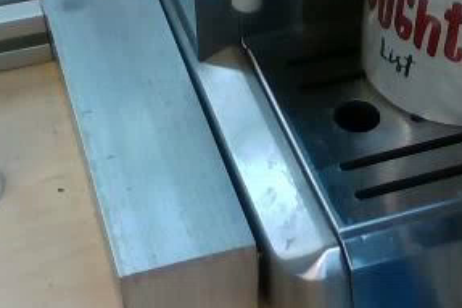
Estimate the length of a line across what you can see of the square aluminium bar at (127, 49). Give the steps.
Physical size ≈ 5.0 cm
Endpoints: (60, 67), (172, 37)
Size in the image = √((172 - 60)² + (67 - 37)²) = 116 px
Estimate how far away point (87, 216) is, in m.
0.426
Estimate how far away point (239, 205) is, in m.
0.364
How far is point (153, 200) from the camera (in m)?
0.366
